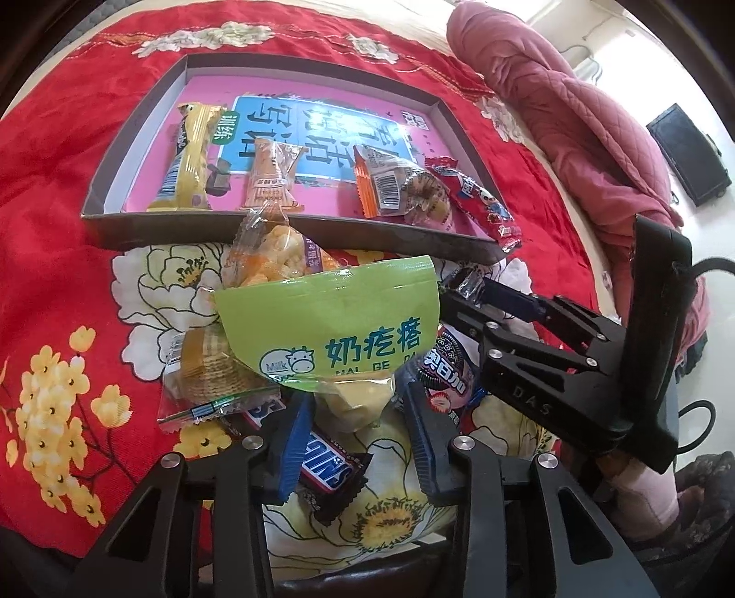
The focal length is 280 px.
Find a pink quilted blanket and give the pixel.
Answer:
(574, 115)

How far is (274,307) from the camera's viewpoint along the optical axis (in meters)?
0.085

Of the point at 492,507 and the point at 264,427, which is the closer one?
the point at 492,507

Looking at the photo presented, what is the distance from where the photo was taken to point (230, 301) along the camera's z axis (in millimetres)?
81

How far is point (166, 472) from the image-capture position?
0.057 meters

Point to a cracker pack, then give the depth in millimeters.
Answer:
(212, 368), 93 millimeters

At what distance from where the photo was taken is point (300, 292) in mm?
85

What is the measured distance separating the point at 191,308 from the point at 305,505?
110mm

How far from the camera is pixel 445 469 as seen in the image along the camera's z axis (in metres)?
0.069

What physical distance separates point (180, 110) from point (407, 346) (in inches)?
8.45

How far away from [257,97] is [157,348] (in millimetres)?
230

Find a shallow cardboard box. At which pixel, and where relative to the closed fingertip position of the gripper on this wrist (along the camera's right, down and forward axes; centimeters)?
(337, 231), offset (-1.3, -8.0, 1.7)

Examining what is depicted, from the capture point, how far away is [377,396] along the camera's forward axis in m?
0.103

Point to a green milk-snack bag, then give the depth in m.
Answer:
(331, 322), 0.091 m

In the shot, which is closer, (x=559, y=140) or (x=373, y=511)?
(x=373, y=511)

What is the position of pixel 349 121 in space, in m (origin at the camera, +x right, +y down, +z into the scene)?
(-0.012, -0.181, 0.220)

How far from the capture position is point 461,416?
0.507ft

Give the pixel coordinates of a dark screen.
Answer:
(689,152)

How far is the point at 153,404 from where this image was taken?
101 mm

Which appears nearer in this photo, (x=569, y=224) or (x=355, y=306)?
(x=355, y=306)

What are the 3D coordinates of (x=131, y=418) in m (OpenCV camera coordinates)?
(-0.106, 0.048, 0.092)

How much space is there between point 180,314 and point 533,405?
0.564 feet

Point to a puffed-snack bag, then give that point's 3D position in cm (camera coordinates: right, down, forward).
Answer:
(276, 258), at (-3.4, -2.3, 10.9)
